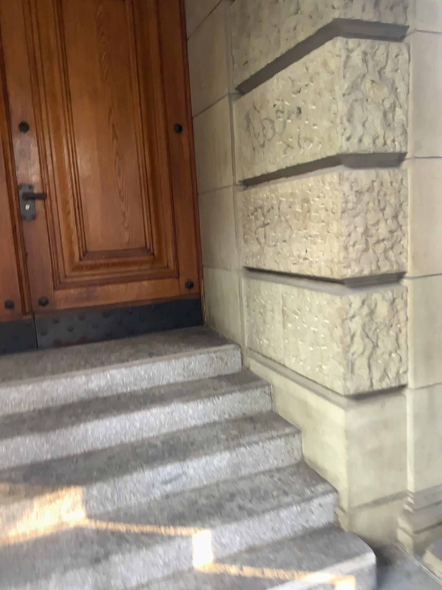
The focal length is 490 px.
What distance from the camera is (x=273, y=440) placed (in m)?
2.46

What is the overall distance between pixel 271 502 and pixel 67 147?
243 cm

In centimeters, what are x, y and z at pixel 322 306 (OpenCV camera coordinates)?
(46, 8, 221)

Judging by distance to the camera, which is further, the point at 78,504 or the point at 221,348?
the point at 221,348

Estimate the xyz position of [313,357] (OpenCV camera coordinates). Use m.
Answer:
(0.45, 0.33, 2.35)

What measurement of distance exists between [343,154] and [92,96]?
1878 mm

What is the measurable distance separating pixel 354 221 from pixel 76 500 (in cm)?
171

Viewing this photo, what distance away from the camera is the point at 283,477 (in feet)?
7.75

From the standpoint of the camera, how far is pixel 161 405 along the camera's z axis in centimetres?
263

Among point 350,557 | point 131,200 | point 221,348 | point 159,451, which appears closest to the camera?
point 350,557

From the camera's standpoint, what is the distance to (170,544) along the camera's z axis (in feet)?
6.57

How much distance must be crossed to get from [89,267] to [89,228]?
26 centimetres

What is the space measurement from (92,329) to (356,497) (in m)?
1.96

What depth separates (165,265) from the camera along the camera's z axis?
137 inches

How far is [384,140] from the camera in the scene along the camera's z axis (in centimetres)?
205

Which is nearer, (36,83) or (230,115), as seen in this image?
(230,115)

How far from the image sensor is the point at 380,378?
7.20 ft

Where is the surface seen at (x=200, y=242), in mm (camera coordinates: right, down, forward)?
(-144, -340, 3580)

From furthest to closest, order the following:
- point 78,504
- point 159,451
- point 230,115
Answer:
point 230,115
point 159,451
point 78,504

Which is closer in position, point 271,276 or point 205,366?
point 271,276

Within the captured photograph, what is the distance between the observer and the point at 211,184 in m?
3.18

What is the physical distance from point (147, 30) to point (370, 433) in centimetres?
285

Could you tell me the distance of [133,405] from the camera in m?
2.64
